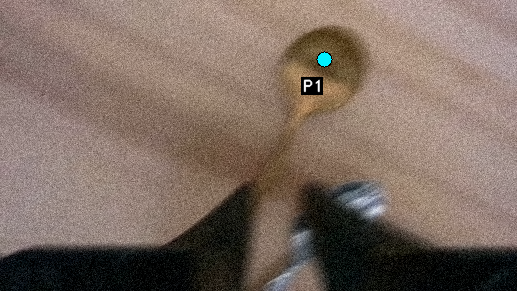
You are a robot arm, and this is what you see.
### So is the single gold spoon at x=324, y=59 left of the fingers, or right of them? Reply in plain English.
It's right for the single gold spoon at x=324, y=59.

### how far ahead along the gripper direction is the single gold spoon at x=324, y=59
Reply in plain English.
Looks like 4.0 cm.

